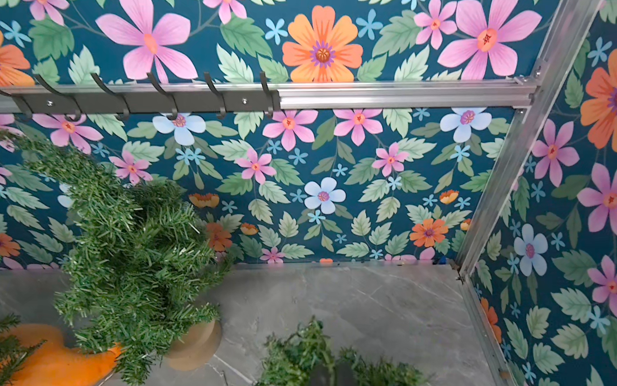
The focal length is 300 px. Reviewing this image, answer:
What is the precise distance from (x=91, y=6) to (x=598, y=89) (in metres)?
0.673

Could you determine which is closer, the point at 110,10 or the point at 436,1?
the point at 436,1

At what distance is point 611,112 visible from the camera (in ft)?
1.176

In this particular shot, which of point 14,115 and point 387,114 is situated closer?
point 387,114

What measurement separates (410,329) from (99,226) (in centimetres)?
55.4

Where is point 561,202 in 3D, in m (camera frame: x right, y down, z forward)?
(0.386, 0.014, 0.438)

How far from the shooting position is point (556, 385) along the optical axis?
1.478 ft

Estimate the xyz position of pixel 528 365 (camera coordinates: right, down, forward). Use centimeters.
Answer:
(39.9, 29.1, 50.9)

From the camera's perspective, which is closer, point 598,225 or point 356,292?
point 598,225

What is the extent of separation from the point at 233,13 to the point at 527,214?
0.553 meters

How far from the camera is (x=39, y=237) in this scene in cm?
69.6

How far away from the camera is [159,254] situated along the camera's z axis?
40.3 cm

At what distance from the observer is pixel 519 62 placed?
1.432ft

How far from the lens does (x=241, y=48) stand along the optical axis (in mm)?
440

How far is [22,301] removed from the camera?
693mm

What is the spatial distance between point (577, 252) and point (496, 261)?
18.8cm

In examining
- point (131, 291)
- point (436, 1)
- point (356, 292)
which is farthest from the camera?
point (356, 292)

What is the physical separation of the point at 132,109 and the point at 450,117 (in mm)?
510

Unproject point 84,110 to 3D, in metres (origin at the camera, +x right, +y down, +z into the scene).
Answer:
(-0.344, -0.118, 0.488)

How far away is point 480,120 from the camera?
0.499m

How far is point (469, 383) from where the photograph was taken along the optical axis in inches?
20.27

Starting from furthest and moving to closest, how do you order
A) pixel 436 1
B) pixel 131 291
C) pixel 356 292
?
pixel 356 292
pixel 436 1
pixel 131 291
